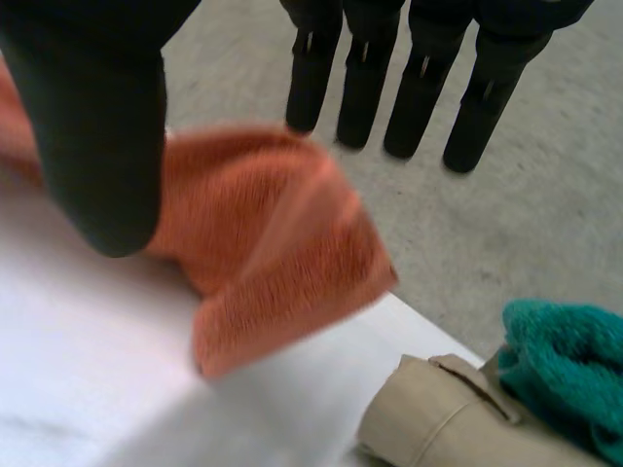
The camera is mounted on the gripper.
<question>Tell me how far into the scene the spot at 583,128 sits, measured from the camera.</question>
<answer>About 47.2 centimeters</answer>
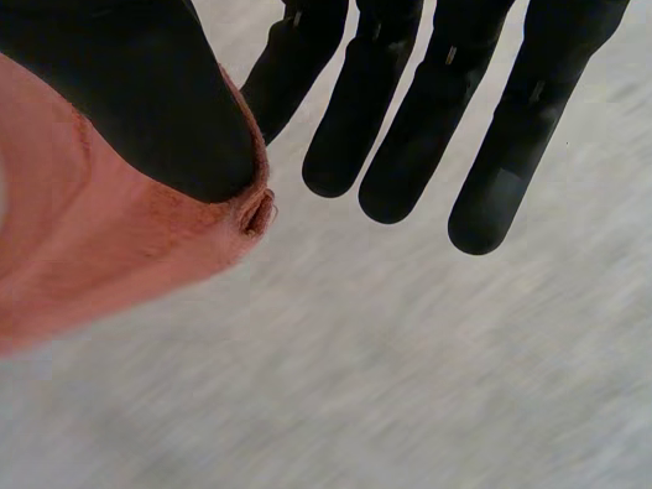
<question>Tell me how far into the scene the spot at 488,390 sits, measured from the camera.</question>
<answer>About 50.1 centimeters</answer>
